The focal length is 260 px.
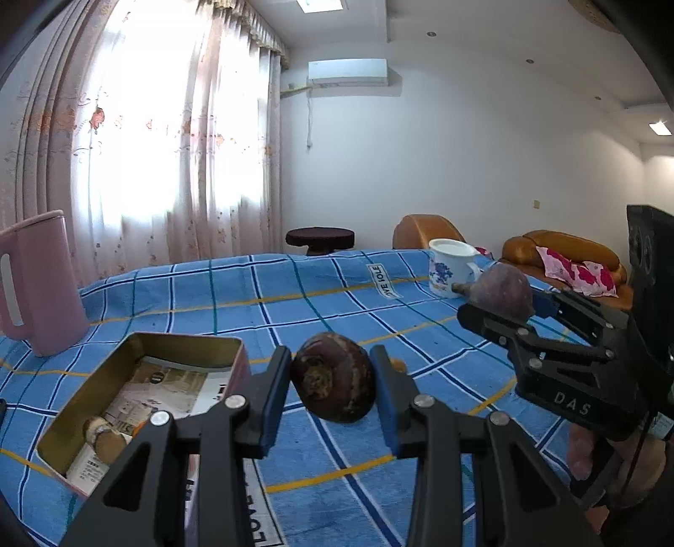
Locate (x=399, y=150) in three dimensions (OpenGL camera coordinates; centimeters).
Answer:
(69.3, 136.0, -223.1)

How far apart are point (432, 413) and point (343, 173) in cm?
263.3

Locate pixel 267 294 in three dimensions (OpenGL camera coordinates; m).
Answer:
(-0.106, -0.011, -0.430)

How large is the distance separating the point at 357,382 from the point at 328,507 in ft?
0.359

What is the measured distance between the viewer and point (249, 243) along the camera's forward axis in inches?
83.04

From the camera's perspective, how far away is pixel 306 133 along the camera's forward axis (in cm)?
231.2

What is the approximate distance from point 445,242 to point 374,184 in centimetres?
213.5

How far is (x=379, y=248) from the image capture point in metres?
2.586

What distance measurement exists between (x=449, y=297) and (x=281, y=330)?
327 millimetres

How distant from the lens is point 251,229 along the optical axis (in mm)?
2102

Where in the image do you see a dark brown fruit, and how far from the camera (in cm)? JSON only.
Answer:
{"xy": [333, 377], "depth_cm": 10.1}

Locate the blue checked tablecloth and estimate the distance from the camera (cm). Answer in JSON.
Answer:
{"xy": [295, 303], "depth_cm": 42.3}

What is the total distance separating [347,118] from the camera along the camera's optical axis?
2196 mm

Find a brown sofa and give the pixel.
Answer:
(560,248)

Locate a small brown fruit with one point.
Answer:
[103,438]

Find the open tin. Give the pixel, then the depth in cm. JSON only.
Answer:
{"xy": [139, 349], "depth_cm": 23.7}

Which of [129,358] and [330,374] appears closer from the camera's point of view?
[330,374]

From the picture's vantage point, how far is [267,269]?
0.456m

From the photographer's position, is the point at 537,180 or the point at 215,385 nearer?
the point at 215,385

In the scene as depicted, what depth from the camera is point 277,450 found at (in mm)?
170

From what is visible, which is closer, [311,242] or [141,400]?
[141,400]

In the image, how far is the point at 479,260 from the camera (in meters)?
0.526
